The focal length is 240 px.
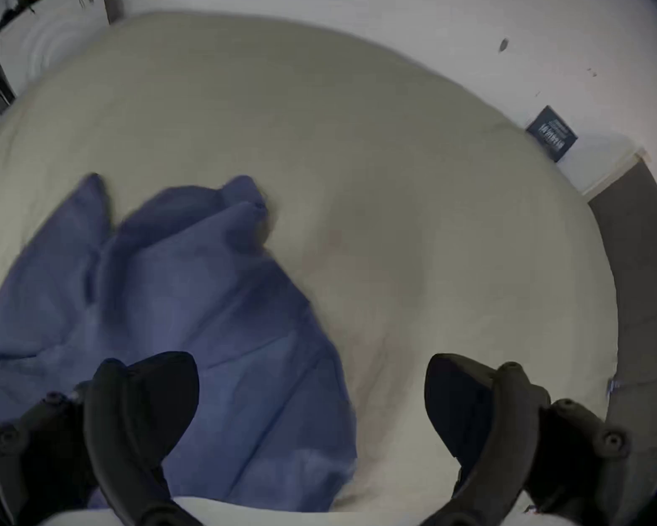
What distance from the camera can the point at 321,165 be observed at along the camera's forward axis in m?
0.24

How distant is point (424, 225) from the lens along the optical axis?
24.1 centimetres

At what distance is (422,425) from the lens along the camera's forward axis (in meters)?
0.17

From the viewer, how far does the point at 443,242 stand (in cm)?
23.9

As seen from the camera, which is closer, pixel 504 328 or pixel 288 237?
pixel 288 237

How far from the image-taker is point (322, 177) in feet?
0.76

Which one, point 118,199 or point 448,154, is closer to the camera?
point 118,199

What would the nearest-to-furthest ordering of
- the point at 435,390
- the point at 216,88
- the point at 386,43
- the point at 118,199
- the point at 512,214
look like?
the point at 435,390 → the point at 118,199 → the point at 216,88 → the point at 512,214 → the point at 386,43

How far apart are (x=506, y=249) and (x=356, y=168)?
22.5cm

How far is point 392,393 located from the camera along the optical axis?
178 mm

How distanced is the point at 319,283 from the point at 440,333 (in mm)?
124

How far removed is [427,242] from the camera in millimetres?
233

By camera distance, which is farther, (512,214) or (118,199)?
(512,214)

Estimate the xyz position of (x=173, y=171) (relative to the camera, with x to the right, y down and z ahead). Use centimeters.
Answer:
(-15.8, -9.2, 19.6)

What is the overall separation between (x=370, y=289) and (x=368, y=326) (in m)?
0.03

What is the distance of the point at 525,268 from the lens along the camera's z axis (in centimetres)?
26.0

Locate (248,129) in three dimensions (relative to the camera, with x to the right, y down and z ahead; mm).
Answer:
(-92, -153, 234)

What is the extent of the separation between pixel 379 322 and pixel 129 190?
10.77 inches

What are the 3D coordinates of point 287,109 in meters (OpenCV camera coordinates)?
(-0.051, -0.196, 0.260)

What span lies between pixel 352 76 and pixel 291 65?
10.8 centimetres

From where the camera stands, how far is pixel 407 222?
236mm

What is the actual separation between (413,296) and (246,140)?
23.7 cm

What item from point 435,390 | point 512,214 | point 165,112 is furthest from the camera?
point 512,214
